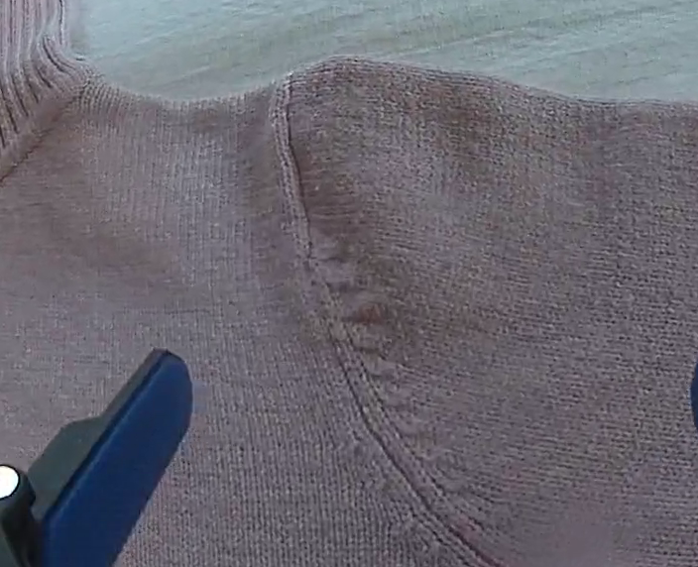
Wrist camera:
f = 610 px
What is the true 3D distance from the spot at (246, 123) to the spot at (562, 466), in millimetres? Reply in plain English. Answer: Around 144 millimetres, point to point.
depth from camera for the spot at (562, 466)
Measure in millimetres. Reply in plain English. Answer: The depth is 140 millimetres.
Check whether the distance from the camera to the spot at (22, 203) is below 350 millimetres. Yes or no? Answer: yes
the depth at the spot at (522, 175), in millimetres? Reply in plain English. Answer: The camera is 167 millimetres from the spot at (522, 175).
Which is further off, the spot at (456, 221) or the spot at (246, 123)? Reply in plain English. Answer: The spot at (246, 123) is the more distant one.
